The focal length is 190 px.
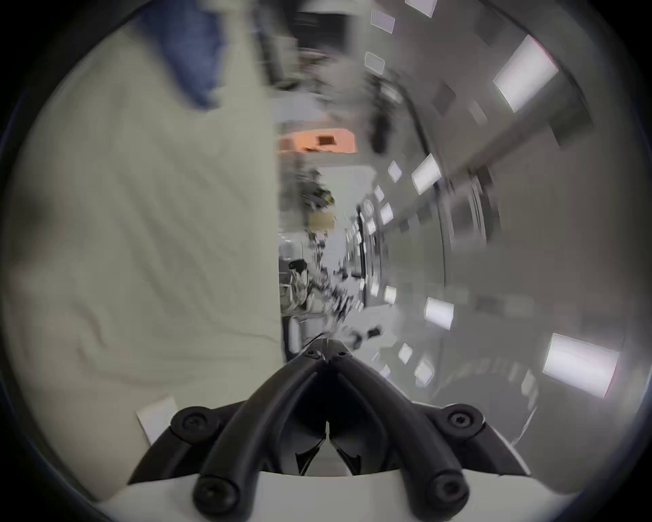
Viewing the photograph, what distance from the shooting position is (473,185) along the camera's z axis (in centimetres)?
242.9

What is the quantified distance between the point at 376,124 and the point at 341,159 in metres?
2.05

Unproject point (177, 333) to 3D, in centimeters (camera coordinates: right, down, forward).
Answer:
(-24.9, 12.1, 24.6)

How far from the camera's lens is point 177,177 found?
254 mm

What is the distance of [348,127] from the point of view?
7032 millimetres

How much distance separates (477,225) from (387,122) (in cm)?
522.5

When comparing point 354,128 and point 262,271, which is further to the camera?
point 354,128

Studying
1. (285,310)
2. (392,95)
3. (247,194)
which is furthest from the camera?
(392,95)

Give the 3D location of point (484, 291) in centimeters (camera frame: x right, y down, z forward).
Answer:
(442.7, 83.5, 416.5)

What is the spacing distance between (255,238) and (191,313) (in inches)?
18.21

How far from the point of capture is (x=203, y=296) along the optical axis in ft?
1.13

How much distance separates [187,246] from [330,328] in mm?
2467

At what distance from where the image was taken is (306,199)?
747.0 centimetres

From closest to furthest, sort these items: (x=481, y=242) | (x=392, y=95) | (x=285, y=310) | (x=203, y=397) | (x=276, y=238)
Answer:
(x=203, y=397) < (x=276, y=238) < (x=285, y=310) < (x=481, y=242) < (x=392, y=95)

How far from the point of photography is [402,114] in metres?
6.20

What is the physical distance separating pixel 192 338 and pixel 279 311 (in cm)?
79.9

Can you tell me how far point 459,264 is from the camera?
539.3cm

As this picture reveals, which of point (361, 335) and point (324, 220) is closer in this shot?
point (361, 335)

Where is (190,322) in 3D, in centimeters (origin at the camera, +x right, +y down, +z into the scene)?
(-25.1, 11.4, 29.0)

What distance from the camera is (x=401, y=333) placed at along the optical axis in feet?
20.36

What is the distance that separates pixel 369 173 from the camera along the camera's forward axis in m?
7.42

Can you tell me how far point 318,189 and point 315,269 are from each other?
431.0 cm

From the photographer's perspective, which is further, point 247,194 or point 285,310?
point 285,310
